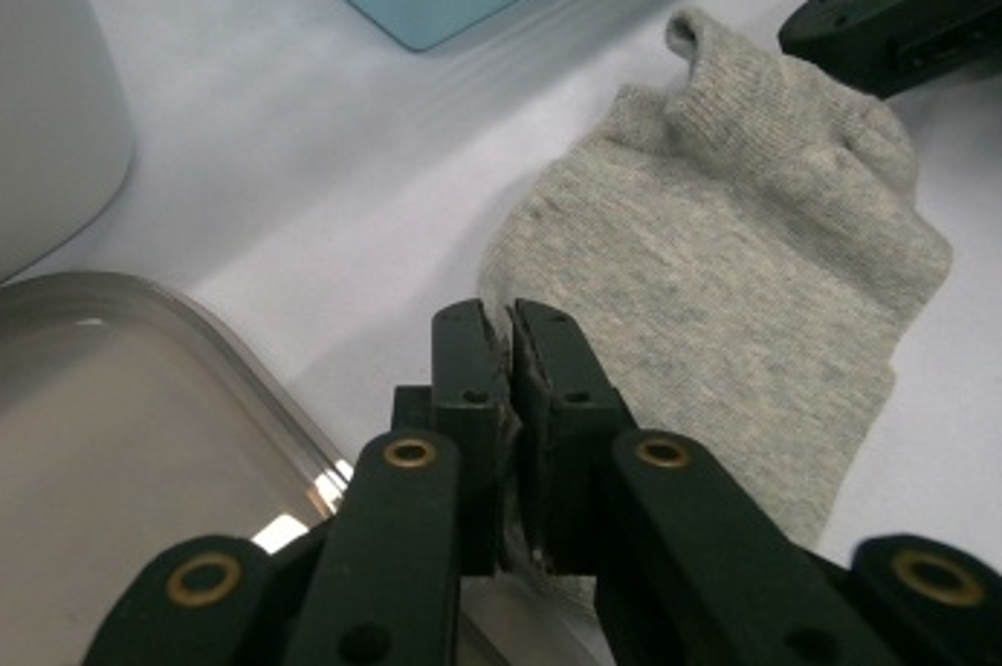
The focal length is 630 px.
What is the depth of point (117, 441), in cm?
11.0
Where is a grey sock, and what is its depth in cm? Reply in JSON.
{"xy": [716, 262], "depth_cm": 12.0}
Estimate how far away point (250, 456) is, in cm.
11.0
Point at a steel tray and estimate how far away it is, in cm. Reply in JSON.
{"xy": [36, 450], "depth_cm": 10.8}
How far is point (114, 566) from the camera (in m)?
0.101
